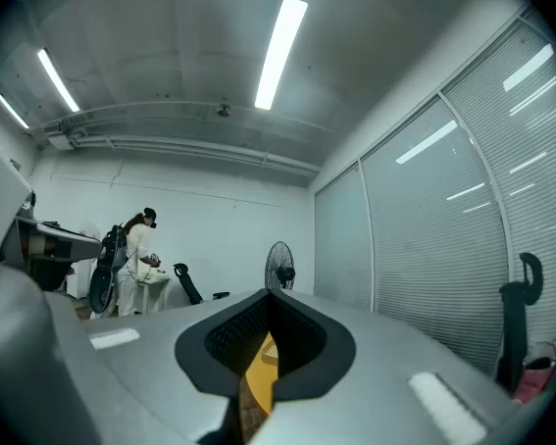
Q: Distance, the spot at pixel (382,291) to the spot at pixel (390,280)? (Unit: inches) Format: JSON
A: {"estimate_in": 4.9}
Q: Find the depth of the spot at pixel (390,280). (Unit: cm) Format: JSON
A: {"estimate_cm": 101.5}
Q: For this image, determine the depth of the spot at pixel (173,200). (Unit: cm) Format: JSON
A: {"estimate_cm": 201.0}
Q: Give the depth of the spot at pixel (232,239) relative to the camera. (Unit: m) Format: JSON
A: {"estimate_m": 2.147}
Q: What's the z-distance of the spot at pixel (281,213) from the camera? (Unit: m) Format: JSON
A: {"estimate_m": 2.455}
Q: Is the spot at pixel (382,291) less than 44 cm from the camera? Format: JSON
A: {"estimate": false}
